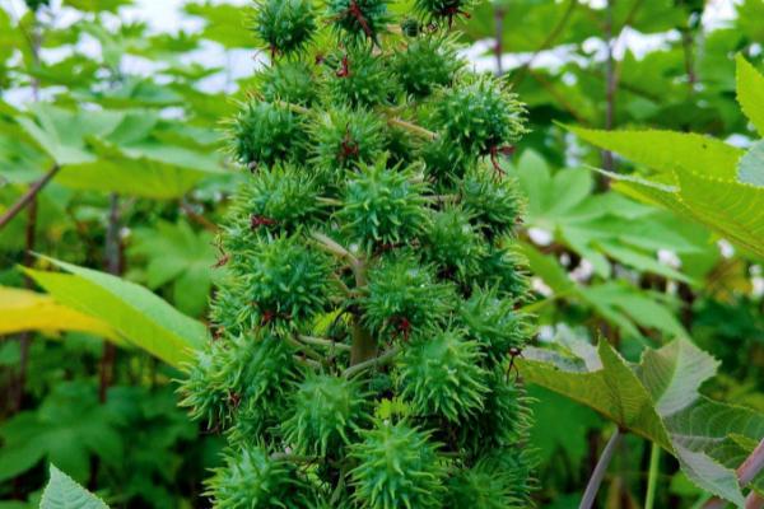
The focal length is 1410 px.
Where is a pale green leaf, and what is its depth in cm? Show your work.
Position in the image: (126, 311)
Edges: (27, 269), (199, 346)
Size in the image = √((199 - 27)² + (346 - 269)²) = 188 px
Physical size ≈ 6.9 cm
Depth = focal length × physical size / size in the image = 1410 × 6.9 / 188 = 51.8 cm
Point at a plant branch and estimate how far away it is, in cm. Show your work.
Position in the image: (372, 363)
Edges: (343, 376), (400, 350)
Size in the image = √((400 - 343)² + (376 - 350)²) = 63 px
Physical size ≈ 1.7 cm
Depth = focal length × physical size / size in the image = 1410 × 1.7 / 63 = 38.0 cm
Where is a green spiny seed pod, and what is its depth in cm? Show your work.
Position in the image: (443, 376)
Edges: (419, 337), (467, 415)
Size in the image = √((467 - 419)² + (415 - 337)²) = 92 px
Physical size ≈ 2.4 cm
Depth = focal length × physical size / size in the image = 1410 × 2.4 / 92 = 36.8 cm
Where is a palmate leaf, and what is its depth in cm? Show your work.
Position in the image: (113, 153)
Edges: (19, 125), (218, 173)
Size in the image = √((218 - 19)² + (173 - 125)²) = 205 px
Physical size ≈ 12.3 cm
Depth = focal length × physical size / size in the image = 1410 × 12.3 / 205 = 84.6 cm
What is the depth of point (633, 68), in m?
1.037
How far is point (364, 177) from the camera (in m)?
0.378
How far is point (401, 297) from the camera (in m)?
0.367
